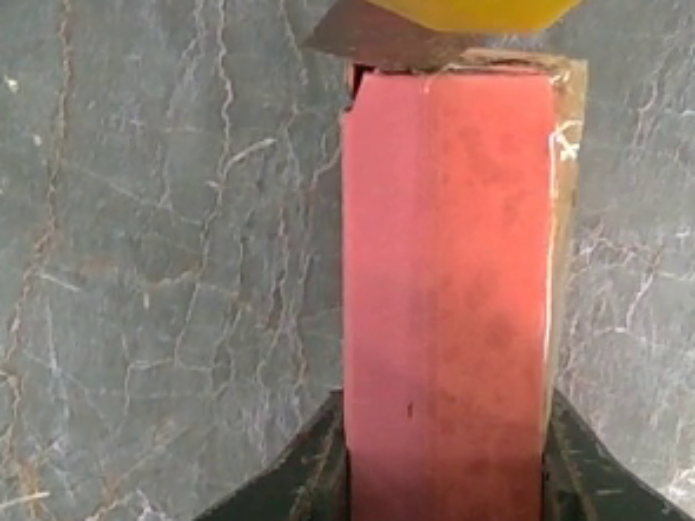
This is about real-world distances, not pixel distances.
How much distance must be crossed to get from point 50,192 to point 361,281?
11.5 centimetres

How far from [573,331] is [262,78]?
82 mm

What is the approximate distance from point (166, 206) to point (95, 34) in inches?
1.50

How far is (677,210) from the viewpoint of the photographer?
0.584 feet

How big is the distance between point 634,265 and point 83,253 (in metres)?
0.12

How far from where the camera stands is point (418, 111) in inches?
4.35

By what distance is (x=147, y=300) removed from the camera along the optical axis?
0.21 metres

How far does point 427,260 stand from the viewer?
11.2 cm

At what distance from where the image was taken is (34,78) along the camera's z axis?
0.20m

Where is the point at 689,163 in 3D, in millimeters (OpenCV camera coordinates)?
(67, -19, 176)

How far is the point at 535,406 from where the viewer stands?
113 mm

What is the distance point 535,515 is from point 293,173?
10.1cm

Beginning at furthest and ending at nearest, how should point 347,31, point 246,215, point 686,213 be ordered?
1. point 246,215
2. point 686,213
3. point 347,31

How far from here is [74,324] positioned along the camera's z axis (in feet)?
0.69

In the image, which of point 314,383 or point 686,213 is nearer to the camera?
point 686,213

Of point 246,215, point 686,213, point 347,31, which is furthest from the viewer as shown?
point 246,215

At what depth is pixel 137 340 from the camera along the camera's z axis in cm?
20.7

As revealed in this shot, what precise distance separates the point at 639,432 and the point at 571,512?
9.9 cm

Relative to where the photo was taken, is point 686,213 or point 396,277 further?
point 686,213

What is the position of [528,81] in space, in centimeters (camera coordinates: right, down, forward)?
(2.2, -2.1, 10.8)

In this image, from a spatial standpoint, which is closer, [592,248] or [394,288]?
[394,288]

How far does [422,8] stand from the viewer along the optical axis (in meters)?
0.08

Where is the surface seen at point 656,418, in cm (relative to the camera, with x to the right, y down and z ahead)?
(6.4, 3.3, 18.4)
